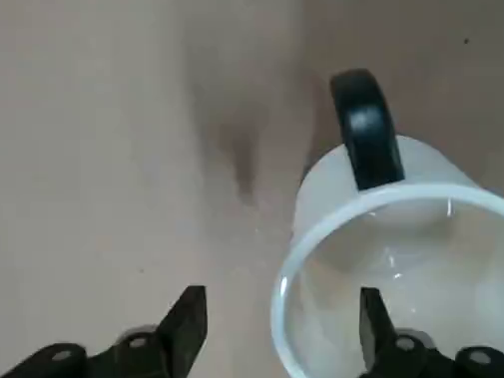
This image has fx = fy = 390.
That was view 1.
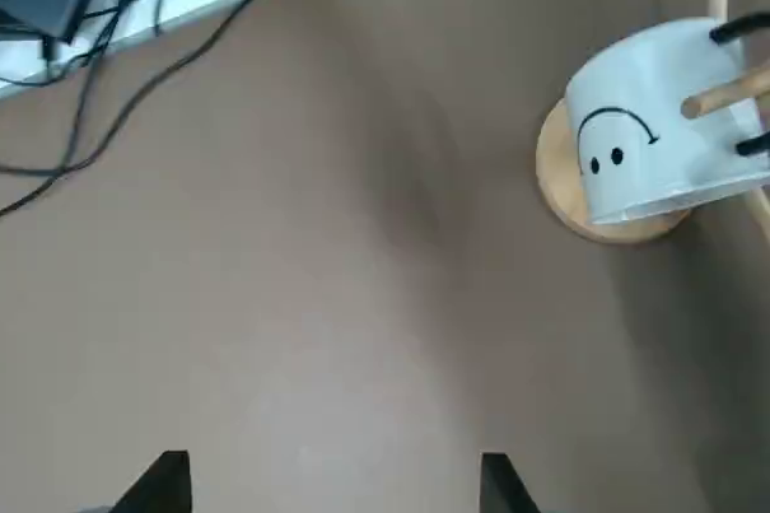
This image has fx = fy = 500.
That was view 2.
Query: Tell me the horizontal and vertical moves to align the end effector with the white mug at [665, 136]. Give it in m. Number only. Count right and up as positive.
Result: (+0.158, +0.120)
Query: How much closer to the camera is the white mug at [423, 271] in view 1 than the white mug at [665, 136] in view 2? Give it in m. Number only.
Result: 0.037
